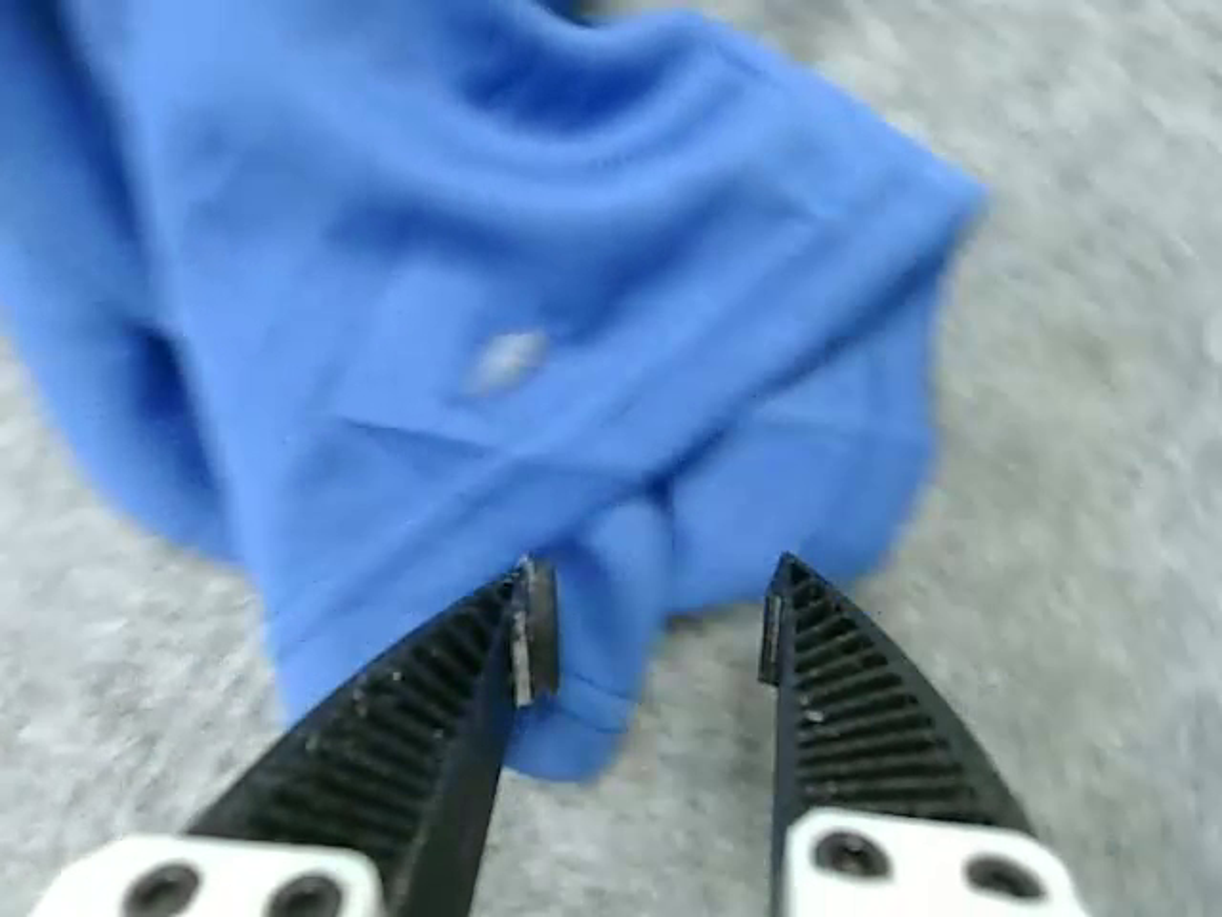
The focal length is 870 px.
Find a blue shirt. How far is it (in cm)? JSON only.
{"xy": [631, 211], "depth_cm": 11.6}
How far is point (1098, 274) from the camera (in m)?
0.152
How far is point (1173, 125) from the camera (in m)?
0.155
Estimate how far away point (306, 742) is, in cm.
9.0
